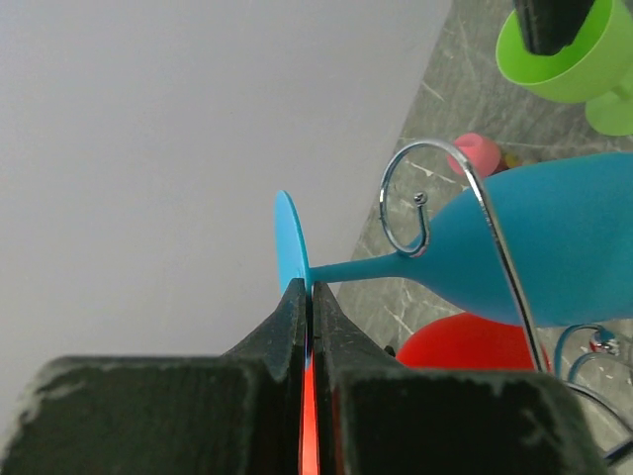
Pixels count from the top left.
Input: Is the spot at pixel x=317, y=204 in front of the spot at pixel x=194, y=119, as seen from the camera?
(1) Yes (2) No
Output: 2
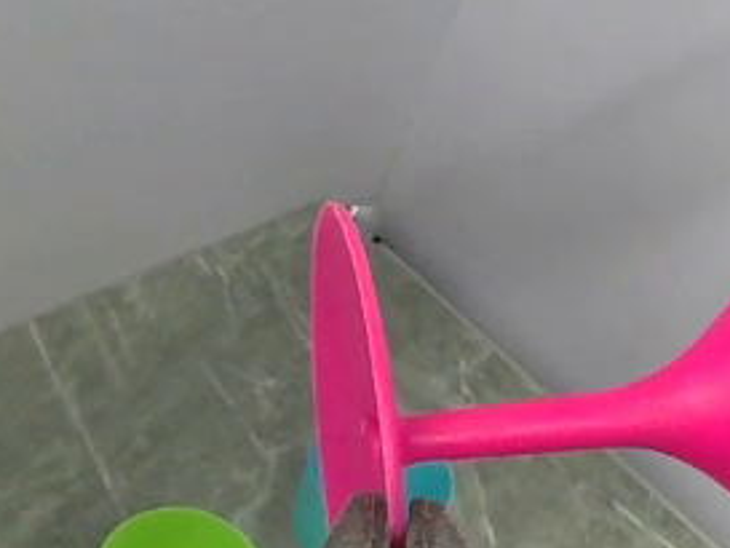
Input: Is the spot at pixel x=712, y=455 in front of the spot at pixel x=62, y=100, as seen from the camera?
(1) Yes (2) No
Output: 1
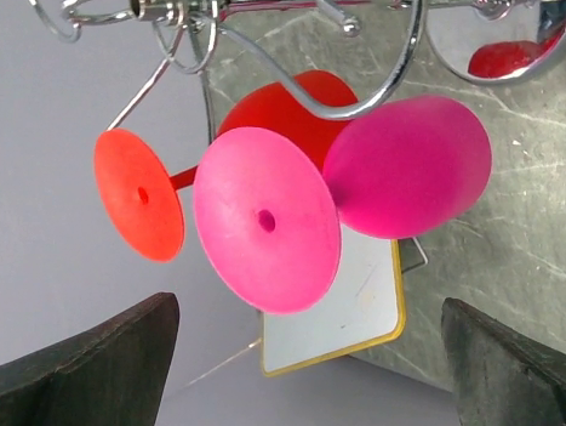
Input: Is the spot at pixel x=216, y=415 in front of the spot at pixel x=389, y=141, as seen from the camera?
(1) No (2) Yes
Output: 1
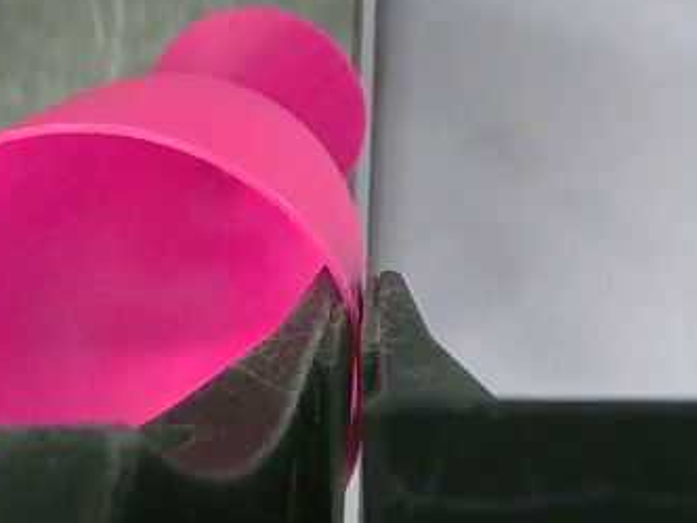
Input: Is the spot at pixel x=643, y=412 in front of the spot at pixel x=626, y=328, as seen from the camera?
(1) No (2) Yes
Output: 2
